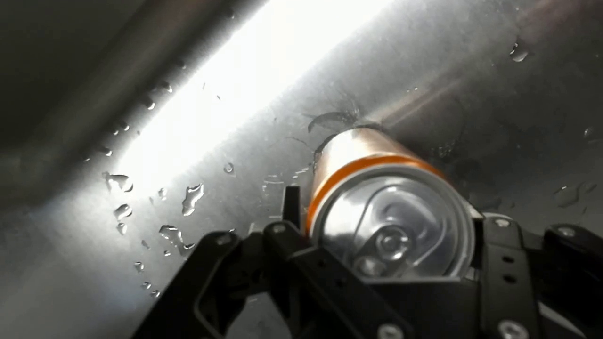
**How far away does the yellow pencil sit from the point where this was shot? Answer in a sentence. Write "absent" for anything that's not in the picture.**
absent

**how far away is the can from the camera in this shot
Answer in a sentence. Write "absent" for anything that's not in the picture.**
The scene depth at the can is 11.5 cm.

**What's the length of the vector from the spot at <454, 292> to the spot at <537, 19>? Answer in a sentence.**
From the spot at <454, 292> to the spot at <537, 19> it is 16.3 cm.

